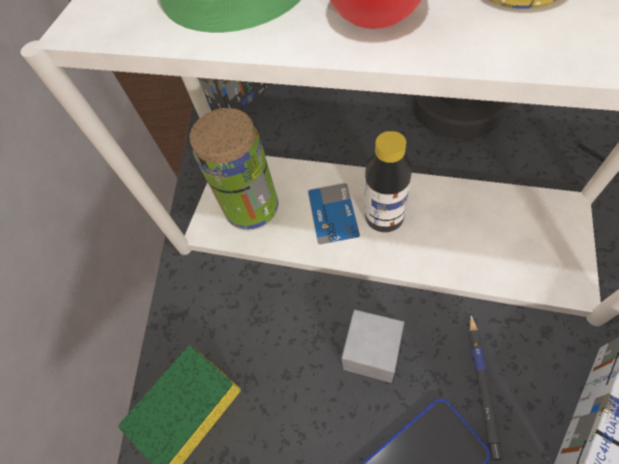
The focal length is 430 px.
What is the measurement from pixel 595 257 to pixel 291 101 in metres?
0.47

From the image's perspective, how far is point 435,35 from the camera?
267 millimetres

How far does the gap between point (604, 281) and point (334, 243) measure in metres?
0.31

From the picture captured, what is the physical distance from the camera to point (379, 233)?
1.751 feet

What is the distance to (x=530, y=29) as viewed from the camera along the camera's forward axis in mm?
260

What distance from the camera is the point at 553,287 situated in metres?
0.48

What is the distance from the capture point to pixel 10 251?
698 millimetres

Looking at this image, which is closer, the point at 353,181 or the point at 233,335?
the point at 233,335

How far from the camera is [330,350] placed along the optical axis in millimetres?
482

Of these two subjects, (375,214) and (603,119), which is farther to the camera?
(603,119)

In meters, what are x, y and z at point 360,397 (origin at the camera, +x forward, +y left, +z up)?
(0.454, -0.054, -0.176)

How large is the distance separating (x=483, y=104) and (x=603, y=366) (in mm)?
359

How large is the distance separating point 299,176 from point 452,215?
0.21 metres

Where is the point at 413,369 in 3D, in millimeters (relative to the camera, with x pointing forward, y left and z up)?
(462, -112, -149)

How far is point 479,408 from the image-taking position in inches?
17.18

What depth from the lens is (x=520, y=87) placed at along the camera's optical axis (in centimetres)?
24.2

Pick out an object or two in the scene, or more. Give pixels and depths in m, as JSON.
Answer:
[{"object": "jar", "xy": [235, 166], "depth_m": 0.445}, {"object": "card", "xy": [333, 214], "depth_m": 0.554}, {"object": "sponge", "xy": [179, 409], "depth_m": 0.429}, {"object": "bottle", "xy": [387, 183], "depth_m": 0.449}]
